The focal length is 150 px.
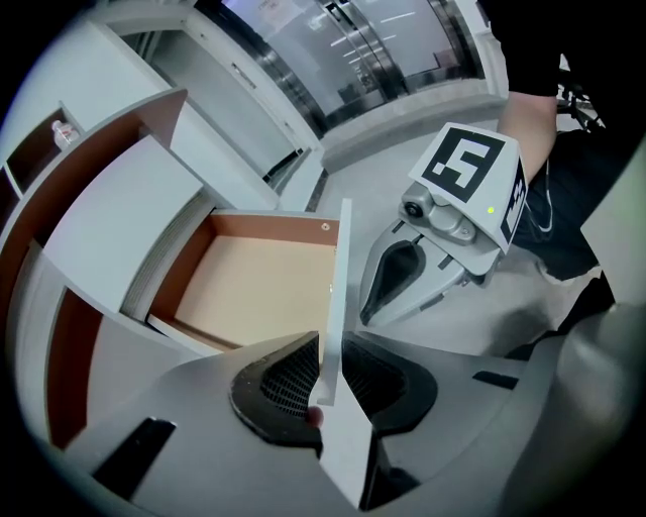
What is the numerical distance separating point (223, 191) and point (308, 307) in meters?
0.709

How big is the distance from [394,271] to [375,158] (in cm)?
133.7

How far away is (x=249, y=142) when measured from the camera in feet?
4.501

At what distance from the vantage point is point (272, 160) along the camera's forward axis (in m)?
1.558

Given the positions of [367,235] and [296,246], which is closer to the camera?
[296,246]

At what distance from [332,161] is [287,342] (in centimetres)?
154.7

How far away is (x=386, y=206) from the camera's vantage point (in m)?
0.769

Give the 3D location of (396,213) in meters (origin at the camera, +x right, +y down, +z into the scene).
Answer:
(0.351, -0.218, 0.704)

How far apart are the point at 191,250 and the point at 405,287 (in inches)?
11.48

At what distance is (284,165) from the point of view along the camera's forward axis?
5.274 ft

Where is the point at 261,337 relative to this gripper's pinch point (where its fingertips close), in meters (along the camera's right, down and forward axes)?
(-0.082, 0.040, 0.047)

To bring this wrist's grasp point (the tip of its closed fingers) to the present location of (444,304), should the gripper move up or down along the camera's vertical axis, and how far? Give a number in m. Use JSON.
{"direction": "down", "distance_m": 0.084}

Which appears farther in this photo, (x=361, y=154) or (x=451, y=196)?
(x=361, y=154)

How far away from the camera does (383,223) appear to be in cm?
71.9

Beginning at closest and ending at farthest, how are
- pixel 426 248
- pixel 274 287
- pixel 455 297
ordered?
1. pixel 426 248
2. pixel 274 287
3. pixel 455 297

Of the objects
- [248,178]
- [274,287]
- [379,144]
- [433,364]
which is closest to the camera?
[433,364]

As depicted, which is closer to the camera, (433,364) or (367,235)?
(433,364)

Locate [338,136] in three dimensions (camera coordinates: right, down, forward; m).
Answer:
(0.133, -1.234, 1.317)

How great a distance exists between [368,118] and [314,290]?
169.8cm

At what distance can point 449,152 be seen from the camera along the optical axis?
0.089 metres

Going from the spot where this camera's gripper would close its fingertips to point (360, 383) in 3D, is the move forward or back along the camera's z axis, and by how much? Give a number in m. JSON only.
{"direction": "back", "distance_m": 0.023}

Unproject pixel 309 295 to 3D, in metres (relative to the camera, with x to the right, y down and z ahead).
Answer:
(-0.020, 0.047, 0.183)

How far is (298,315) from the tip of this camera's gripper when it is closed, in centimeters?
7.4

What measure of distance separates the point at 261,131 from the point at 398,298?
1943 mm

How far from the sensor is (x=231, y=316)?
0.565ft

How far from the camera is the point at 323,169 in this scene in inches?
53.07

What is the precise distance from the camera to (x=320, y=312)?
0.555ft
